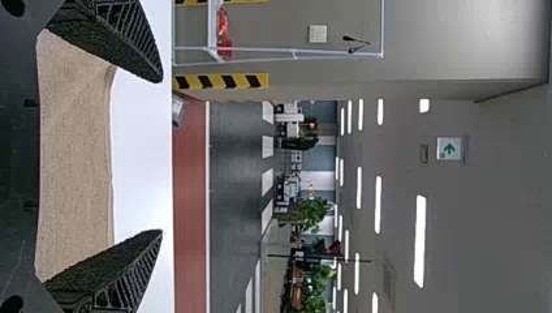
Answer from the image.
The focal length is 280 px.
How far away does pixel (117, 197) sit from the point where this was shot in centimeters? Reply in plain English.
About 46 cm.

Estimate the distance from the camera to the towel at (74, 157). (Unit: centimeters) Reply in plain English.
Looks like 36 cm.

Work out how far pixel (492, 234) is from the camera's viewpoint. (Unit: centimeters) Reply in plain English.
239 cm or so.

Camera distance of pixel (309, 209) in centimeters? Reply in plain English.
About 892 cm from the camera.

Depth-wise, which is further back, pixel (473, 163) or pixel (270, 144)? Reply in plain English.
It's pixel (270, 144).

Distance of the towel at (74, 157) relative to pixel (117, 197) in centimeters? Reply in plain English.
Just about 12 cm.

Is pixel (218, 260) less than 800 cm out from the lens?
Yep

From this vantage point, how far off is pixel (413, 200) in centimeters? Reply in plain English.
Somewhere near 428 cm.

